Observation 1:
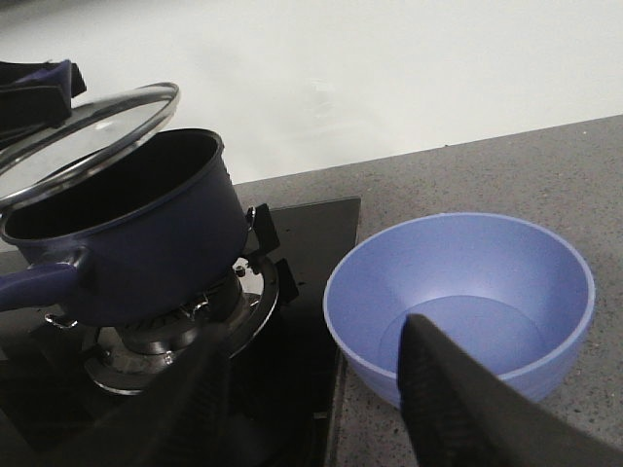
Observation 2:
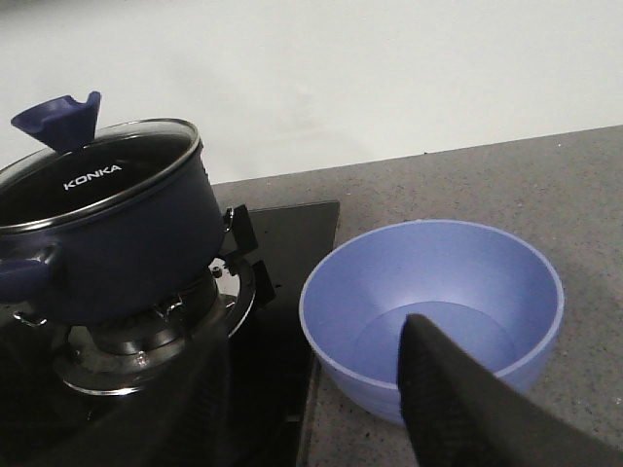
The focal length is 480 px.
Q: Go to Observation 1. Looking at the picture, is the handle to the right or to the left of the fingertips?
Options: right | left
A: left
